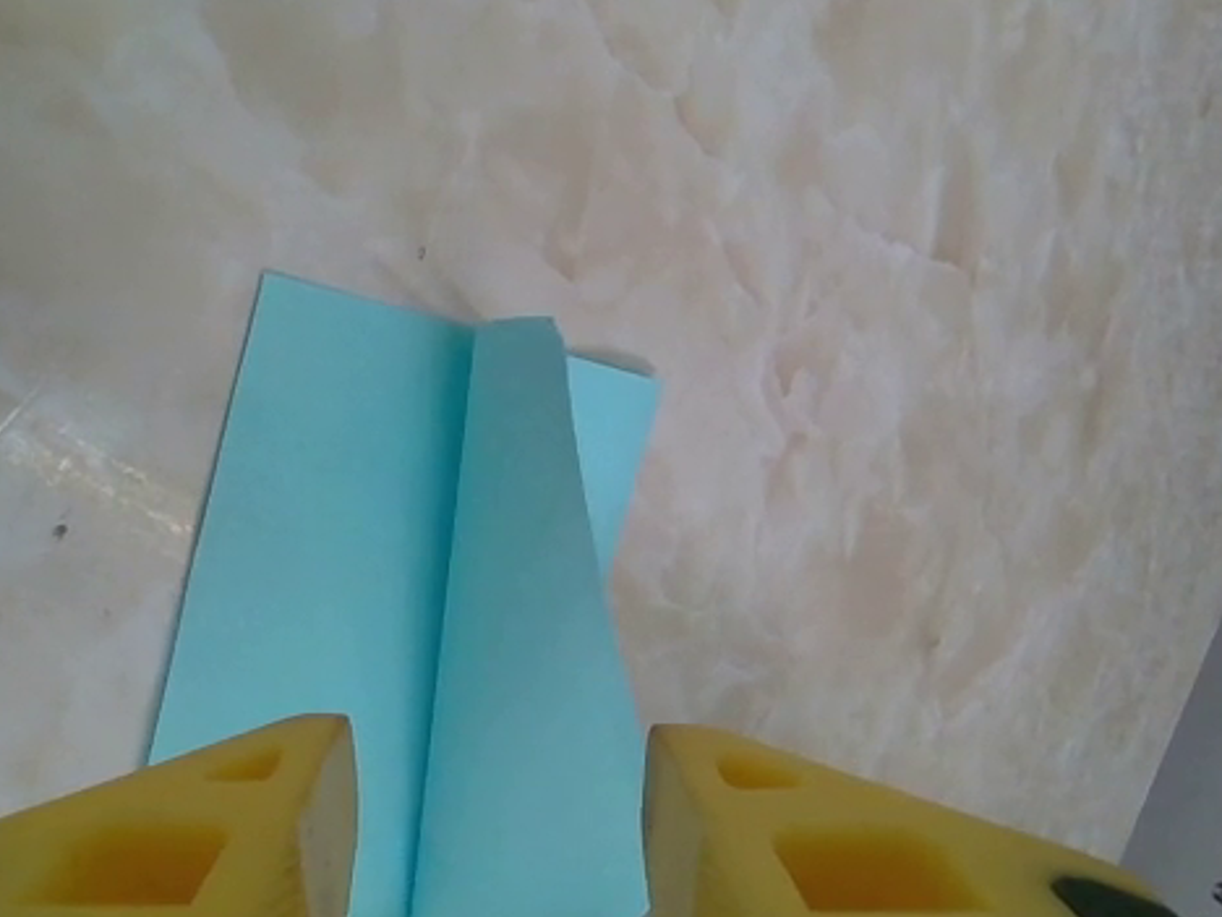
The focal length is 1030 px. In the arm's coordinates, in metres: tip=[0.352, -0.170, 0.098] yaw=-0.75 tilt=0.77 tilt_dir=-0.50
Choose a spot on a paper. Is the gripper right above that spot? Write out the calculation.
Paper: at (413, 461)
Spot straight below the gripper: (117, 513)
Offset right in the image ≈ 0.054 m
Offset up in the image ≈ -0.003 m
Image right, in the arm's axes = (cos(yaw), sin(yaw)) = (cos(-0.75), sin(-0.75)) = (0.732, -0.682)
Image up, in the arm's axes = (-sin(yaw), cos(yaw)) = (0.682, 0.732)
Move = offset right × image right + offset up × image up = 0.054 × (0.732, -0.682) + (-0.003) × (0.682, 0.732) = (0.037, -0.039) m
New position = tip + move = (0.352, -0.170) + (0.037, -0.039) = (0.389, -0.209) m
Length of the move = √(0.037² + (-0.039)²) = 0.054 m
Lined up (within 0.02 m)? 0.054 ≥ 0.02, so no
